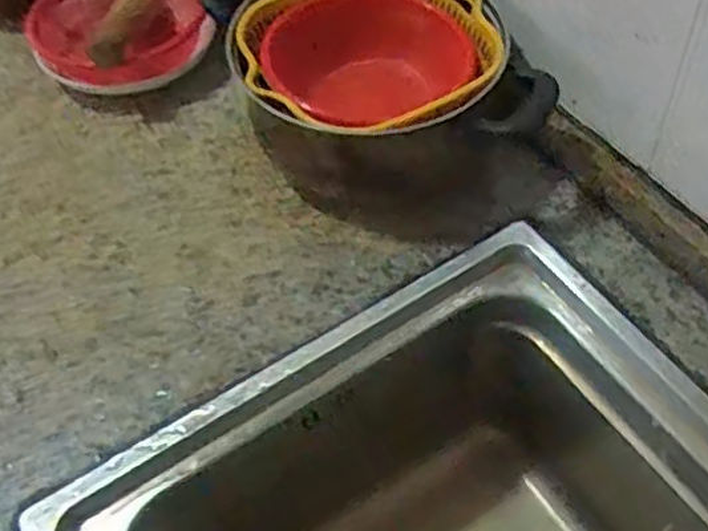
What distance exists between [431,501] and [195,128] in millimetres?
446

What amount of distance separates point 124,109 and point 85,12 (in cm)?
14.2

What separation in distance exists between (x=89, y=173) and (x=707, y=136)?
56.2cm

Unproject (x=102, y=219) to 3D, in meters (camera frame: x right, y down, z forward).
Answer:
(-0.227, -0.042, 0.735)

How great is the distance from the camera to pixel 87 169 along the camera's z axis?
30.51 inches

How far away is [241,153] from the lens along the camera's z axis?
0.780m

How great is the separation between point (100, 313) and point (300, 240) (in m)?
0.176

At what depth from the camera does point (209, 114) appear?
815 millimetres

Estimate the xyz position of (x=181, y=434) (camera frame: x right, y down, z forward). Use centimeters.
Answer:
(-12.4, 12.4, 58.0)

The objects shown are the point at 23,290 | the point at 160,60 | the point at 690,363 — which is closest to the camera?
the point at 690,363

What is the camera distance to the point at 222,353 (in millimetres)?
630

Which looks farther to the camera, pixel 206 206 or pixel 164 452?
pixel 206 206

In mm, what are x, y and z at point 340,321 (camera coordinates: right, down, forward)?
(-10, 46, 628)

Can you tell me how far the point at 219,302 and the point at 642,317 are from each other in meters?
0.350

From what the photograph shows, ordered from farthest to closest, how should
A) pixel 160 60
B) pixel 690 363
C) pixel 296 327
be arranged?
pixel 160 60, pixel 296 327, pixel 690 363

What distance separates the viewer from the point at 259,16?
2.283 feet

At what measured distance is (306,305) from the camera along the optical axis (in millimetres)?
649

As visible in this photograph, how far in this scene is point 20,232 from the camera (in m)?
0.736

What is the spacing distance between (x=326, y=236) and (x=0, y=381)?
0.917 feet

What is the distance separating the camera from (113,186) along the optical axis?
29.85 inches

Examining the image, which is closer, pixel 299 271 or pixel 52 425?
pixel 52 425

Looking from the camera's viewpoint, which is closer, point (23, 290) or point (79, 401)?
point (79, 401)

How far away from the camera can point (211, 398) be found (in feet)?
1.963
